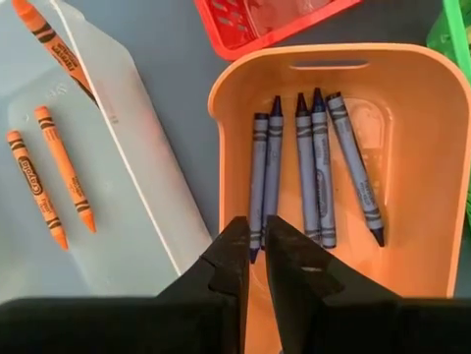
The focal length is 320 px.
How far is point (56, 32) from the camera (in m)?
0.163
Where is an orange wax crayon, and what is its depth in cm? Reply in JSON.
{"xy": [13, 137], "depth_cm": 21.9}
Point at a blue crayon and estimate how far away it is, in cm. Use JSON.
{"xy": [336, 104], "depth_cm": 17.2}
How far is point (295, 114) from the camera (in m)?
0.183
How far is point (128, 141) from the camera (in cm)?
14.9
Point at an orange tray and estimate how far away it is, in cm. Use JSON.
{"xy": [403, 88], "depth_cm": 14.8}
